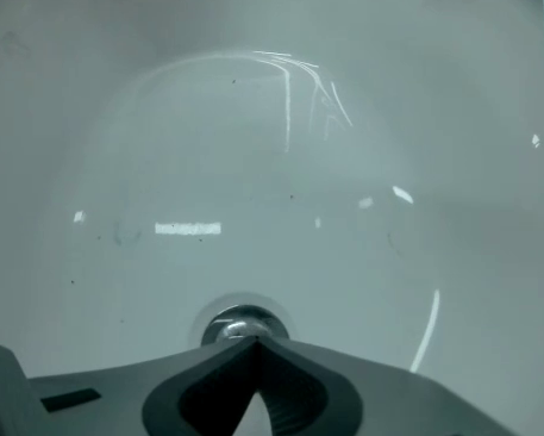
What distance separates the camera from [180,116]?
204 mm

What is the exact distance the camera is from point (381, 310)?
0.18 metres

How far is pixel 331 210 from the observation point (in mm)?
204

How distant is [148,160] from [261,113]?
0.494 ft

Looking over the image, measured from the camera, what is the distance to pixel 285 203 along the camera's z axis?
19.5cm

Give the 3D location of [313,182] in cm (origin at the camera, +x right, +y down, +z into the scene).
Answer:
(4.8, -4.1, 20.9)

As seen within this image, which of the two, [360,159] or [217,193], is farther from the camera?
[360,159]

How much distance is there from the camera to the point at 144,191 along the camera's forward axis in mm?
171

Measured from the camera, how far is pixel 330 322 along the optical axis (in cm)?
16.7

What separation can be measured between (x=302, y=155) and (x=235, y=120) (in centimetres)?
9.4

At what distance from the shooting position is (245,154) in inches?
8.00

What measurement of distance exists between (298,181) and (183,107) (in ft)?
0.58

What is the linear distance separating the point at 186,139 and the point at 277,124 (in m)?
0.11

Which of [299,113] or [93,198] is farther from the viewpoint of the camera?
[299,113]

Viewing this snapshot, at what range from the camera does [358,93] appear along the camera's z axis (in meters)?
0.27

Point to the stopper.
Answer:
[241,325]

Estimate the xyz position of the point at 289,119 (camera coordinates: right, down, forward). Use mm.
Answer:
(25, -130, 230)
